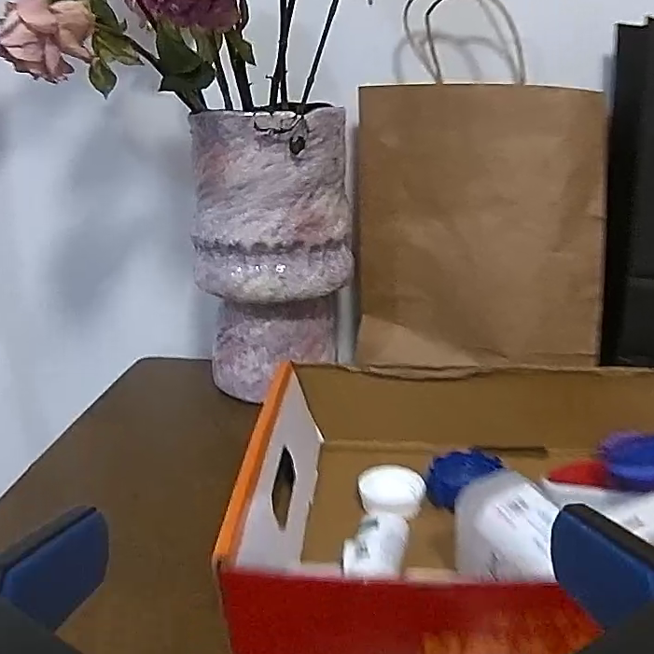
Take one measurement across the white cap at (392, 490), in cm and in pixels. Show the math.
Actual span ≈ 4.2 cm
Edge pixels: (357, 483), (423, 497)
Span in the image = √((423 - 357)² + (497 - 483)²) = 67 px
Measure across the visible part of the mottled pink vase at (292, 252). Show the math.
Actual span ≈ 12.4 cm
Edge pixels: (195, 258), (350, 250)
Span in the image = √((350 - 195)² + (258 - 250)²) = 155 px
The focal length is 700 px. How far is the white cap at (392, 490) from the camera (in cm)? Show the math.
Depth = focal length × actual span / span in the image = 700 × 4.2 / 67 = 43.9 cm
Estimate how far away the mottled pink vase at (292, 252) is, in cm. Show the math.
Depth = focal length × actual span / span in the image = 700 × 12.4 / 155 = 56.0 cm
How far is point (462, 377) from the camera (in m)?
0.48
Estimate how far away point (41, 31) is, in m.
0.39
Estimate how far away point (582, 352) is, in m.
0.55
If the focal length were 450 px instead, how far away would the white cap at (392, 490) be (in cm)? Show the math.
Depth = focal length × actual span / span in the image = 450 × 4.2 / 67 = 28.2 cm
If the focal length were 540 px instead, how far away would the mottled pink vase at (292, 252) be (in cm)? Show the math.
Depth = focal length × actual span / span in the image = 540 × 12.4 / 155 = 43.2 cm
